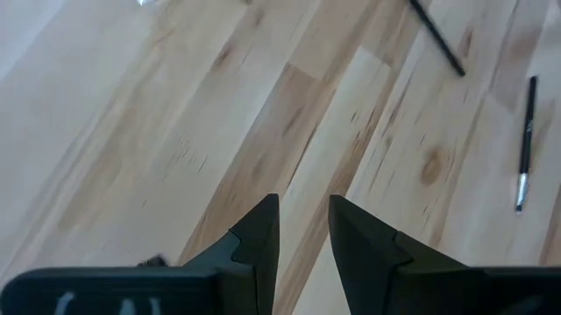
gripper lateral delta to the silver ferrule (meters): right 0.224
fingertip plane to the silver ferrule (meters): 0.156
